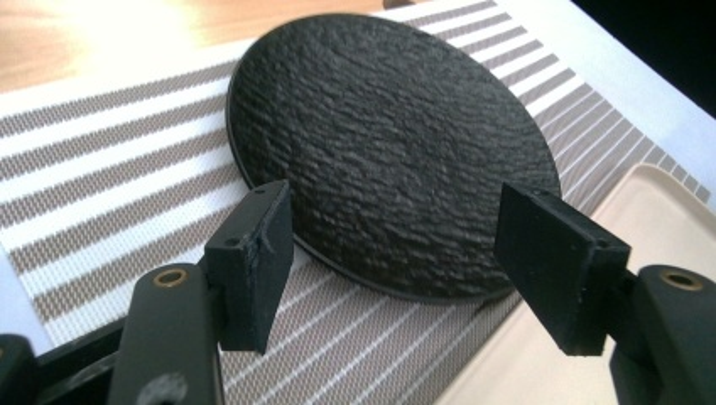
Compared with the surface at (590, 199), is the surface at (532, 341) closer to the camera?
Yes.
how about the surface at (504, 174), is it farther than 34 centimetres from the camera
No.
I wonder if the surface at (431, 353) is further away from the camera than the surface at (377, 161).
No.
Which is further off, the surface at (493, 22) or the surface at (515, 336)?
The surface at (493, 22) sits farther back.
